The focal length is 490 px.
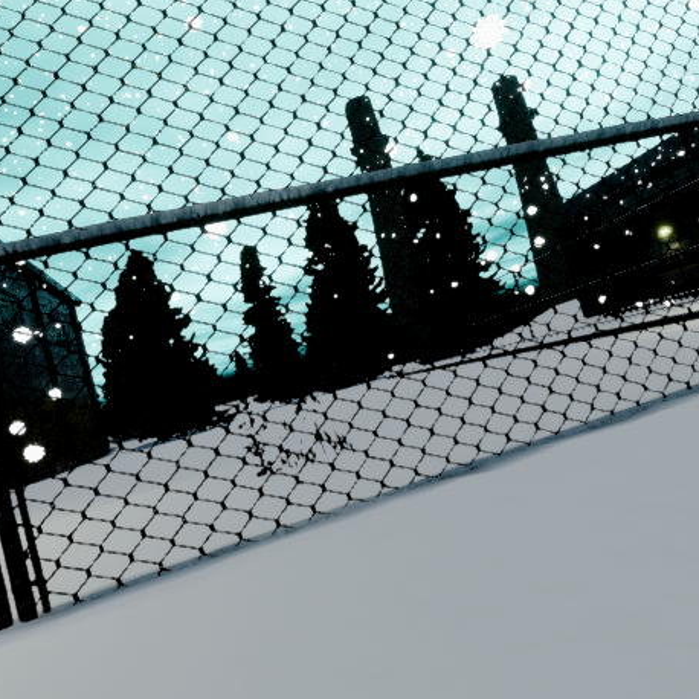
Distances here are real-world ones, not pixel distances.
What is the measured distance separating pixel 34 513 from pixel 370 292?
27.2 meters

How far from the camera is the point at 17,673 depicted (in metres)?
1.31

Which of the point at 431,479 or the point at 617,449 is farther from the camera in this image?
the point at 431,479

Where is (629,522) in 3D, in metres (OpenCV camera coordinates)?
(0.69, 0.43, 1.23)

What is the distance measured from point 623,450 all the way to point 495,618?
1133 millimetres

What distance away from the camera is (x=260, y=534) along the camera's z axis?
1.98 m

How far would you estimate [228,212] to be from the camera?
2070 mm

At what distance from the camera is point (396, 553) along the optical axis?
1420 millimetres

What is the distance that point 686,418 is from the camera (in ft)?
6.65

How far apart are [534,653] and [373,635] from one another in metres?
0.33

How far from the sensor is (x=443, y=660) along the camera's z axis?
88 centimetres

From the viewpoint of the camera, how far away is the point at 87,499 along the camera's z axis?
23.0ft

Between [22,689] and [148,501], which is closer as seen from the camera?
[22,689]

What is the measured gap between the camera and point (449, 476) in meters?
2.13

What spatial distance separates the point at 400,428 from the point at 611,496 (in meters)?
2.69

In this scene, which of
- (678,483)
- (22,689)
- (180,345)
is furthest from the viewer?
(180,345)

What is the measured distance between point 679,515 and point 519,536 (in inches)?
14.7

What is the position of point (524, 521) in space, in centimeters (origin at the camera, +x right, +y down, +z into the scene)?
(50, 50, 143)

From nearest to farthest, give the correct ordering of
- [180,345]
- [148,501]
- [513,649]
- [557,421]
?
[513,649], [557,421], [148,501], [180,345]

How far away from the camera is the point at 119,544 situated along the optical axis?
2568 millimetres

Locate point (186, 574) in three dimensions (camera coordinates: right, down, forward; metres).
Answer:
(-0.60, 0.83, 1.78)

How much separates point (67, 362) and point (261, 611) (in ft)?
160

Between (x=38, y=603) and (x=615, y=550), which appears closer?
(x=615, y=550)
